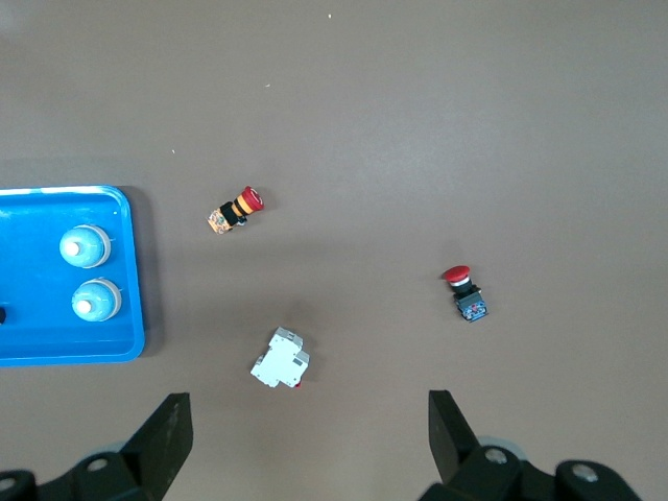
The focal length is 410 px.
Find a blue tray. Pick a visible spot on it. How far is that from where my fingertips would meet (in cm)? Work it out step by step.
Where the fingertips would meet: pixel (309, 399), depth ≈ 16.4 cm
Blue tray: pixel (43, 333), depth ≈ 63.0 cm
Ahead = object depth - fingertip depth = 63.0 - 16.4 = 46.6 cm
Right of the fingertips ≈ -45.1 cm
Down from the fingertips ≈ 6.8 cm
Total distance = √(ahead² + right² + down²) = √(46.6² + (-45.1)² + 6.8²) = 65.2 cm
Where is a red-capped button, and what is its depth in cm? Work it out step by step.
Position in the image: (457, 273)
Edge pixels: (443, 277), (469, 271)
Size in pixels = √((469 - 443)² + (277 - 271)²) = 27 px
Actual size ≈ 3.6 cm
Distance = focal length · actual size / size in pixels = 410 · 3.6 / 27 = 54.7 cm
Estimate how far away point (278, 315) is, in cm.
62.0
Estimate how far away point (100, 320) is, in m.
0.623
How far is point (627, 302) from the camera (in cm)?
60.5
